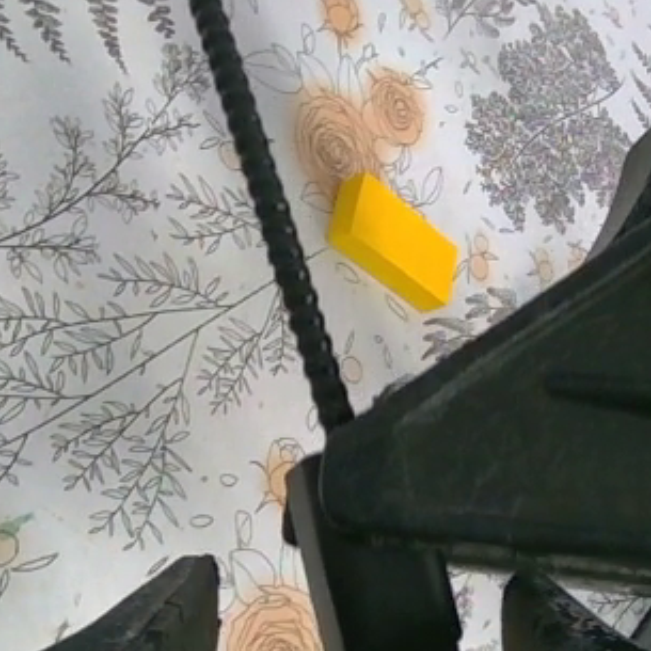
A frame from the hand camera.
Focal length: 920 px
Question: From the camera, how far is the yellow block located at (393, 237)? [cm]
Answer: 31.2 centimeters.

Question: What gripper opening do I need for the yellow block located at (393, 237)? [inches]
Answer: 1.1 inches.

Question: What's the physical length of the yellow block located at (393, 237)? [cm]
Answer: 5.3 centimeters.

